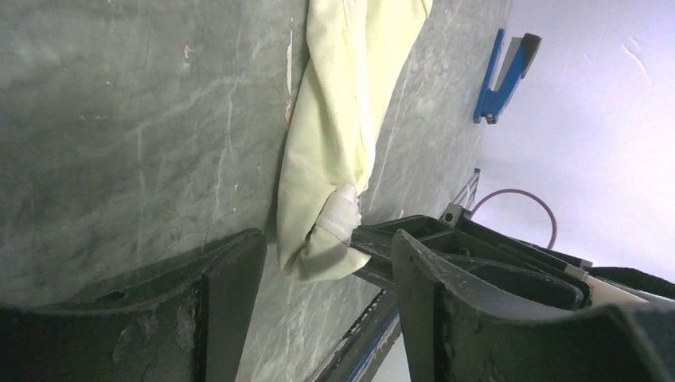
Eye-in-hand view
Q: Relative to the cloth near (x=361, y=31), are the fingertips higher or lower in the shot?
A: In the shot, the fingertips appear lower than the cloth near (x=361, y=31).
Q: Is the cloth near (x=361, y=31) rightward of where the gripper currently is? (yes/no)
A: yes
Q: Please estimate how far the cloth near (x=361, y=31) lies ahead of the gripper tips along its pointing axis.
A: Close to 7.5 centimeters.
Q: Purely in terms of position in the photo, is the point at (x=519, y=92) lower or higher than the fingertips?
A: In the photo, the point at (x=519, y=92) appears higher than the fingertips.
